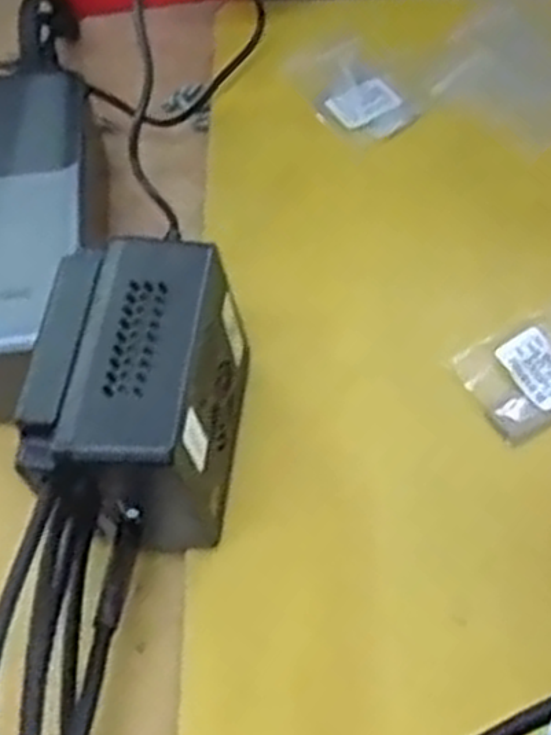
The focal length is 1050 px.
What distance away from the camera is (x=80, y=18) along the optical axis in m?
0.499

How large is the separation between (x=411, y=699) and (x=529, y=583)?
53 millimetres

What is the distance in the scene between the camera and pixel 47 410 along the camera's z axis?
0.310 metres

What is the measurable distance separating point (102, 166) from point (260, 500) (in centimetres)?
16.6

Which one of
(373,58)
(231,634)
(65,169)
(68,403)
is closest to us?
(68,403)

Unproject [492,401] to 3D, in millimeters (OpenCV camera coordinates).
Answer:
(79, 12, 378)

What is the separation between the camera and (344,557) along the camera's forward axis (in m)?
0.361

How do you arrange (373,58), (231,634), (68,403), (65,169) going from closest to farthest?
(68,403), (231,634), (65,169), (373,58)

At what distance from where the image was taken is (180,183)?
0.451m

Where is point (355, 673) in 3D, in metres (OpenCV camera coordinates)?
(0.027, 0.098, 0.352)

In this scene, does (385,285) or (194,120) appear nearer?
(385,285)

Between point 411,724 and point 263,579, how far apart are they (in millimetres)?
66

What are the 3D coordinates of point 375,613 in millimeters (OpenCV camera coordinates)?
(34, 80, 356)

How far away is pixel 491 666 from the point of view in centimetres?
34.8

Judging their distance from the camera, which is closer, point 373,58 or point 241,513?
point 241,513

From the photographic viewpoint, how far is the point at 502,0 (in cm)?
47.1

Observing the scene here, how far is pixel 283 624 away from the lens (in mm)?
356

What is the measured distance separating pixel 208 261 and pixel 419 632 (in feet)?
0.459

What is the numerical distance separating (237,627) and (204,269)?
4.62 inches

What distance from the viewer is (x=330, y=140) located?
1.447ft

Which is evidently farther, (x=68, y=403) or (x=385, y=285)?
(x=385, y=285)

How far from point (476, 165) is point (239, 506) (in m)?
0.173

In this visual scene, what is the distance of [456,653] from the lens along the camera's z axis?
351 millimetres
